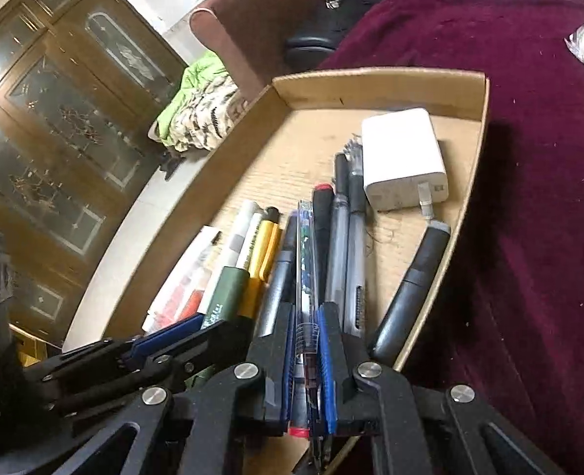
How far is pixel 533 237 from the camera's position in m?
0.121

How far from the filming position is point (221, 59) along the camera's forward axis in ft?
3.759

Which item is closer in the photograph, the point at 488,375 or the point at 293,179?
the point at 488,375

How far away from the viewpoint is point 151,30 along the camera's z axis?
2.319 meters

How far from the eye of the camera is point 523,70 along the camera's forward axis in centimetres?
17.2

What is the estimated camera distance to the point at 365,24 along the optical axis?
33.1cm

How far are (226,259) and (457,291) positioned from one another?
0.148 metres

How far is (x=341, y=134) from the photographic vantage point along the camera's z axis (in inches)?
8.92

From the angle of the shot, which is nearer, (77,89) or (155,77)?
(77,89)

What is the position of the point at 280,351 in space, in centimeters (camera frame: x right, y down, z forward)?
(-0.4, 3.6, 9.0)

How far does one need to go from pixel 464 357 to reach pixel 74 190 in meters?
3.039

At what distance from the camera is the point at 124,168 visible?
2.560 metres

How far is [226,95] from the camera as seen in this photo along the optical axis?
4.977 feet

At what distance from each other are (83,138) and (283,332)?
3.019m

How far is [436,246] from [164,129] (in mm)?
2270

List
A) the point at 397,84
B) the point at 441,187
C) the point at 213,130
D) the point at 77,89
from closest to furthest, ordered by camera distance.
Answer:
1. the point at 441,187
2. the point at 397,84
3. the point at 213,130
4. the point at 77,89

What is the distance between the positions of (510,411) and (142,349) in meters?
0.183

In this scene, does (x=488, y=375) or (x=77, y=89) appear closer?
(x=488, y=375)

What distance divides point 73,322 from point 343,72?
315.8cm

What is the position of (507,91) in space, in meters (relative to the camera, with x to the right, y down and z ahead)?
(0.170, -0.117, 0.172)

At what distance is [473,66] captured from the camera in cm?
20.4

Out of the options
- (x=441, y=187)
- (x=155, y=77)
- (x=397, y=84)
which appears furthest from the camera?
(x=155, y=77)

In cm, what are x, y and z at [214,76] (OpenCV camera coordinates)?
(-54.8, -109.8, 180.7)
